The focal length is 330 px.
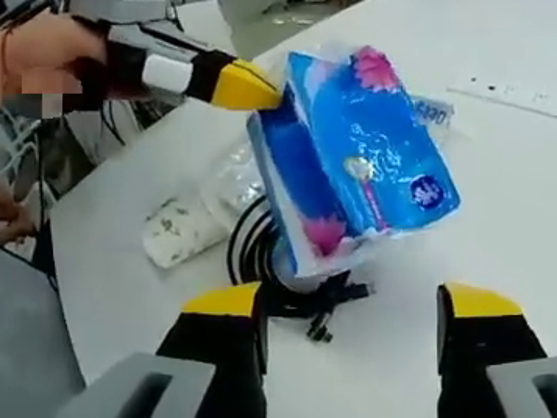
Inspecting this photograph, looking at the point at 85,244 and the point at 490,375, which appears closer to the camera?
the point at 490,375

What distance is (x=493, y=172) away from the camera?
268mm

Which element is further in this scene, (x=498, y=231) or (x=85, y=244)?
(x=85, y=244)

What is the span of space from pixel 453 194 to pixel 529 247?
0.123 m

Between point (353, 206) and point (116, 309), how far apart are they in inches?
11.69

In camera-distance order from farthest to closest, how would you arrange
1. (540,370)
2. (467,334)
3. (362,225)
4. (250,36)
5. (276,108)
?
(250,36)
(276,108)
(362,225)
(467,334)
(540,370)

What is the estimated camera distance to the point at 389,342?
0.708 ft

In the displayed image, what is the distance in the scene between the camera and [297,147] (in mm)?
203

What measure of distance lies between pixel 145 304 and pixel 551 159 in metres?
0.440

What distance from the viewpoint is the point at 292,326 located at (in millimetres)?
252

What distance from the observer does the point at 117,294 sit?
0.338 metres

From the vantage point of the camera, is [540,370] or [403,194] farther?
[403,194]

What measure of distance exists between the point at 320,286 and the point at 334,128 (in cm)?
12.6

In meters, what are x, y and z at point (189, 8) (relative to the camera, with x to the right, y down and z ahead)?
(-0.640, -1.241, 1.799)

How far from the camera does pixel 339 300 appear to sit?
0.243 meters

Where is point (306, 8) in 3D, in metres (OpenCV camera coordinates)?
(0.281, -2.542, 3.645)

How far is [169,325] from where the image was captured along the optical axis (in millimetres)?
291

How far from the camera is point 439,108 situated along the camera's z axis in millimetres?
316

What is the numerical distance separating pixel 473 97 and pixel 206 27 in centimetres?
192.5

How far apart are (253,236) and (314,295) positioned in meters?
0.104

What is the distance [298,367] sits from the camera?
22.8 centimetres

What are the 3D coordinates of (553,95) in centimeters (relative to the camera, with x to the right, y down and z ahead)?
(34.7, -12.9, 29.3)

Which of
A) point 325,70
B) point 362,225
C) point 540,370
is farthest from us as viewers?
point 325,70
